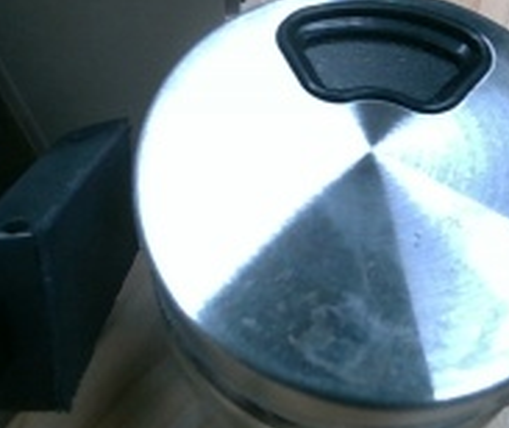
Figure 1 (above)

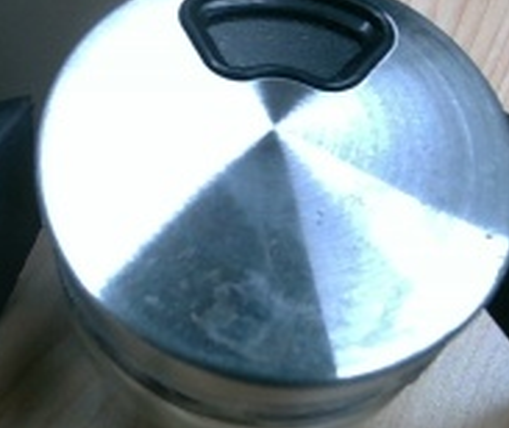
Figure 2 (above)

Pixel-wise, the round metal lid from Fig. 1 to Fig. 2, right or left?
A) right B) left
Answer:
B)
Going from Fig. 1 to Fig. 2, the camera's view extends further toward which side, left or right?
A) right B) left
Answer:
A)
